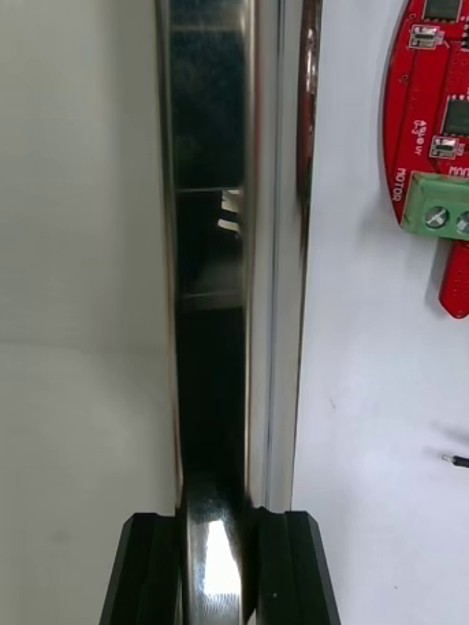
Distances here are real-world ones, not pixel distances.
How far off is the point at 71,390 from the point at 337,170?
~7.2 centimeters
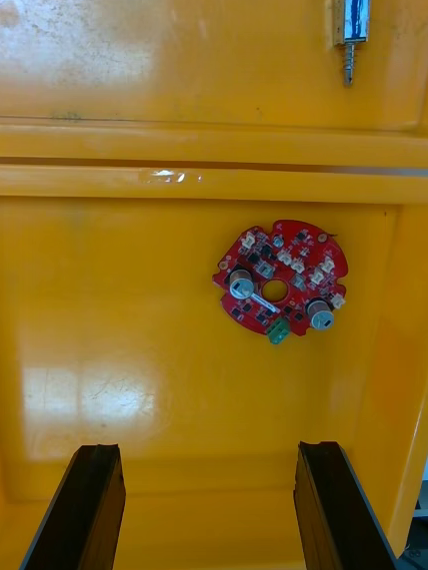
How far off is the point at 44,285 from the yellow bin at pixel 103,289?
~4.1 centimeters
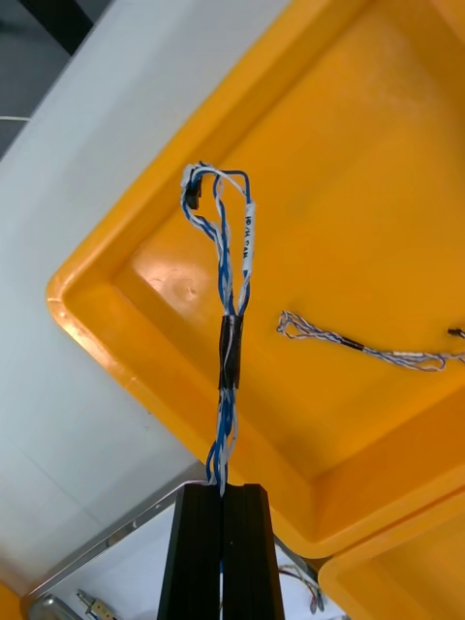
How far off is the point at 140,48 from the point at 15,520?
~51.3 centimeters
